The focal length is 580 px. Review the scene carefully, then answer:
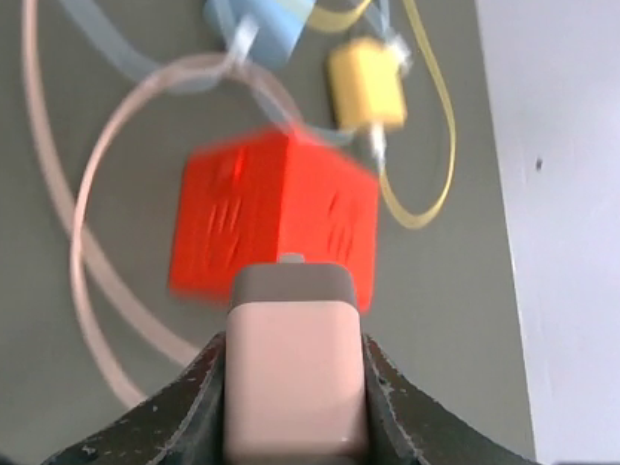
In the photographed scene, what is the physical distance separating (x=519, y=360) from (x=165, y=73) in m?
0.440

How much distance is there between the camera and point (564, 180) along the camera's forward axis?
524 millimetres

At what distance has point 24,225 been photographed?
7.44 inches

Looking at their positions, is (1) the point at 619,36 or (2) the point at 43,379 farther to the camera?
(1) the point at 619,36

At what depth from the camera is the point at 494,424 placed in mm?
480

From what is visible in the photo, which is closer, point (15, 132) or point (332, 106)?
point (15, 132)

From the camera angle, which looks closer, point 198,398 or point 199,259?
point 198,398

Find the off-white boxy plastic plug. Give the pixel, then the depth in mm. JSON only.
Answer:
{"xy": [292, 346], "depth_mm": 112}

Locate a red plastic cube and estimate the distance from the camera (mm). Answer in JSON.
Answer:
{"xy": [271, 217], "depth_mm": 208}

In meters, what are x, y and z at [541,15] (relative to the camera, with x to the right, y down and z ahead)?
(0.205, -0.191, 0.524)

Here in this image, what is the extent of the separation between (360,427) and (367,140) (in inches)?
10.93

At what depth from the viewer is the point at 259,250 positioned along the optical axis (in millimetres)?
207

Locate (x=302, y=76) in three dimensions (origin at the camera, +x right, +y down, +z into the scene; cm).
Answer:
(-0.4, -8.4, 32.0)

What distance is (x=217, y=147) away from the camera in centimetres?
23.7

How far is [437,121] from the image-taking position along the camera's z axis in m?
0.455

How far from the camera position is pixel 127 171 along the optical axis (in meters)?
0.224

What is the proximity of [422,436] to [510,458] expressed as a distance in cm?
1.3

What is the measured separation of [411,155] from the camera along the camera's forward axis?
41.2 cm

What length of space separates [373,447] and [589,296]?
47.8cm
